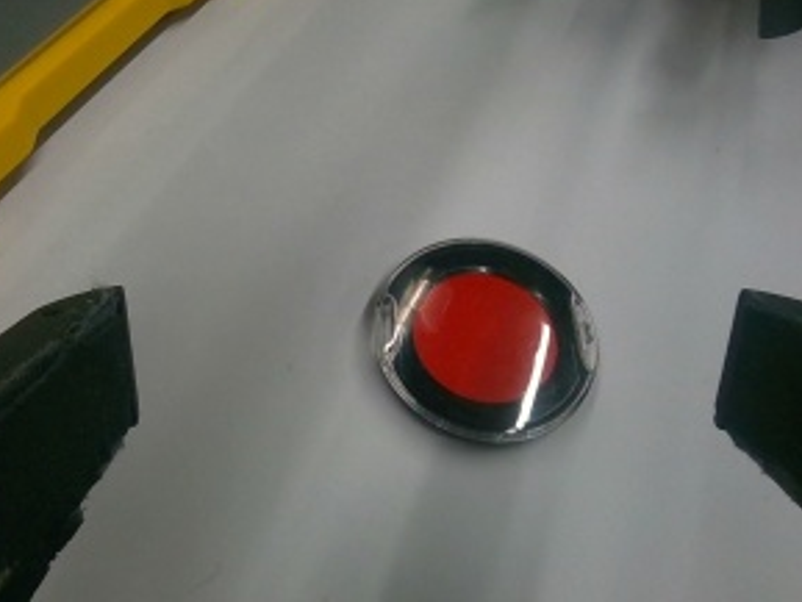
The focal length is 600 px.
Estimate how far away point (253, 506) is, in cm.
14.8
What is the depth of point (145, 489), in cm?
14.8
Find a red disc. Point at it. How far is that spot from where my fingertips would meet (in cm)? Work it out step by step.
Where the fingertips would meet: pixel (423, 309), depth ≈ 11.4 cm
Red disc: pixel (487, 337), depth ≈ 16.7 cm
Forward = object depth - fingertip depth = 16.7 - 11.4 = 5.3 cm
Right of the fingertips ≈ 2.2 cm
Down from the fingertips ≈ 1.1 cm
Total distance = √(forward² + right² + down²) = √(5.3² + 2.2² + 1.1²) = 5.8 cm
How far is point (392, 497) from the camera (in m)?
0.151
